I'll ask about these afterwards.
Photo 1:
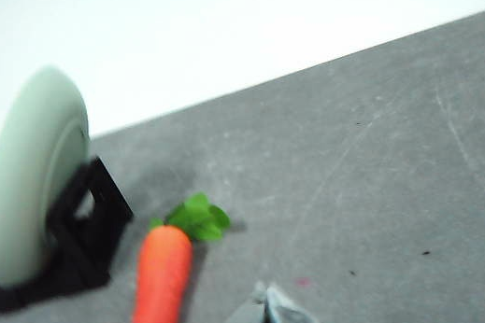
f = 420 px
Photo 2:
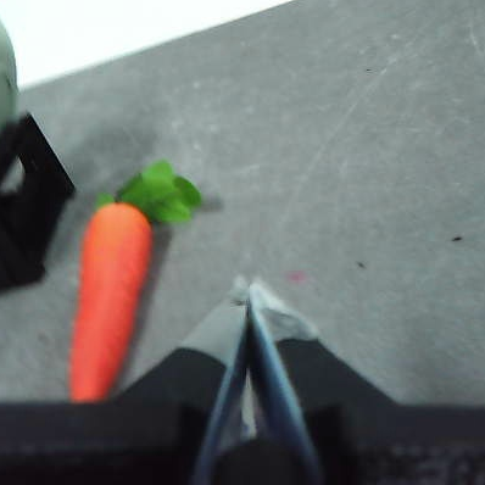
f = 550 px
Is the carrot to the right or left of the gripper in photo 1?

left

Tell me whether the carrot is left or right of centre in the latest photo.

left

